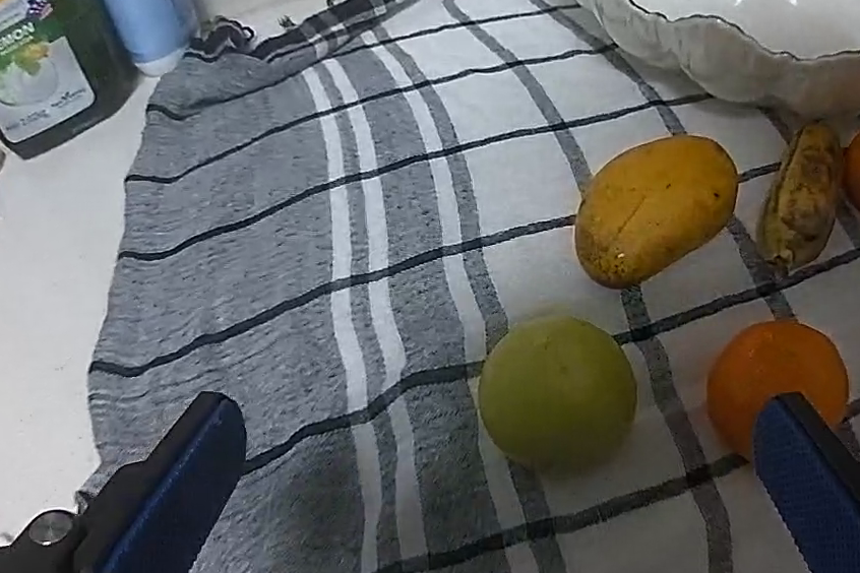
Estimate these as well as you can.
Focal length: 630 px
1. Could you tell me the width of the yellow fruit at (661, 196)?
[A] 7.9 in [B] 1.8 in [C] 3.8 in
B
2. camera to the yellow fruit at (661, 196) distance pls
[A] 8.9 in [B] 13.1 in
A
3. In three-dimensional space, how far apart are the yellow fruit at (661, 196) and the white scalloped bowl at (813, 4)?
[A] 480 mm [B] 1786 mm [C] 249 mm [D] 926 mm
C
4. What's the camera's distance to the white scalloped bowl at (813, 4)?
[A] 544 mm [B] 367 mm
B
